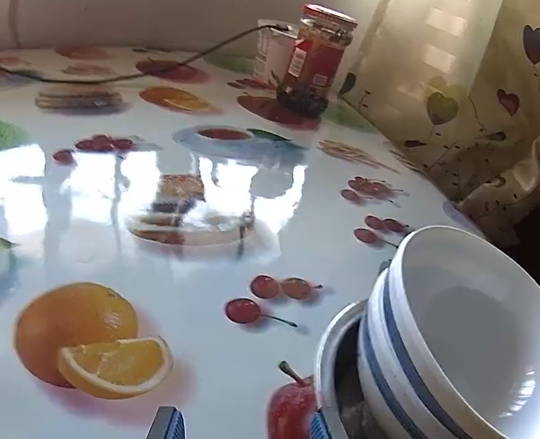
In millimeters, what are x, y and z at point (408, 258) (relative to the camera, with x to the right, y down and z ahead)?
(58, 14, 167)

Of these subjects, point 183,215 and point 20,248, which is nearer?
point 20,248

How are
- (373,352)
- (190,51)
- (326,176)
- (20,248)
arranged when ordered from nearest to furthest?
(373,352) < (20,248) < (326,176) < (190,51)

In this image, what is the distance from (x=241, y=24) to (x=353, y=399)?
62.2cm

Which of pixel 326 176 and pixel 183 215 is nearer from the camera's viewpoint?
pixel 183 215

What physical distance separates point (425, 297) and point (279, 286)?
100 mm

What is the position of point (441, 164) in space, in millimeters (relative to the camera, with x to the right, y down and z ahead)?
(271, -98, 626)

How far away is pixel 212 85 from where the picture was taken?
516 millimetres

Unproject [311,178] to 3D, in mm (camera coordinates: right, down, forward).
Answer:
(38, -38, 378)

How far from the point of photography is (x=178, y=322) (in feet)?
0.685

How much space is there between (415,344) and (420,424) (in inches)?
1.12

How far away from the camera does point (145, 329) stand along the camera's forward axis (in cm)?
19.9

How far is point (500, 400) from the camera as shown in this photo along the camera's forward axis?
16.5 cm

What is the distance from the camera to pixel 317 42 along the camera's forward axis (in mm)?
455

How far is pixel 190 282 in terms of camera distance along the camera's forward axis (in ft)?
0.768

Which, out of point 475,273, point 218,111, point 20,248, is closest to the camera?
point 475,273

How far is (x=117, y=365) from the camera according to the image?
178mm

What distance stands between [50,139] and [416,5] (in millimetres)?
549

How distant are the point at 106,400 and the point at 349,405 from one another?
10.7cm

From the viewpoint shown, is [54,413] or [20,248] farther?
[20,248]

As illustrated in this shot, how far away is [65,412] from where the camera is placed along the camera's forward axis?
0.493 feet

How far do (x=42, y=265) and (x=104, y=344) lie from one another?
0.066 metres

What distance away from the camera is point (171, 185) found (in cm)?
30.6
